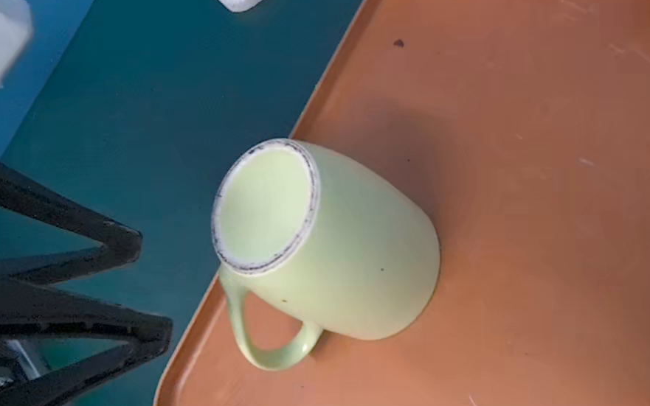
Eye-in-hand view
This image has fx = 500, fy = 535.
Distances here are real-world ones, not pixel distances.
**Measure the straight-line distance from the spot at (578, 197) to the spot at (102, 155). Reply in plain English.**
A string stretched from the spot at (578, 197) to the spot at (102, 155) would measure 42.9 cm.

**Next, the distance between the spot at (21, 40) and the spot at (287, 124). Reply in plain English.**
The segment joining the spot at (21, 40) and the spot at (287, 124) has a length of 23.9 cm.

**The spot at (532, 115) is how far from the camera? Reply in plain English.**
Along the camera's viewing axis, the spot at (532, 115) is 27.3 cm out.

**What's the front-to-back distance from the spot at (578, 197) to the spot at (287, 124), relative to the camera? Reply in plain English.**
Measured from the camera, the spot at (287, 124) sits behind the spot at (578, 197) by 13.9 cm.

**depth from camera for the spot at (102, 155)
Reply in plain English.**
The distance between the lens and the spot at (102, 155) is 50.5 cm.

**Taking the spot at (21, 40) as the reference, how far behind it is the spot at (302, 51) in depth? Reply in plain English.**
Relative to the camera, the spot at (302, 51) is deeper than the spot at (21, 40) by 25.1 cm.

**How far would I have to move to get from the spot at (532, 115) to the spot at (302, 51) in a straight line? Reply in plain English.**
The distance of the spot at (532, 115) from the spot at (302, 51) is about 19.6 cm.

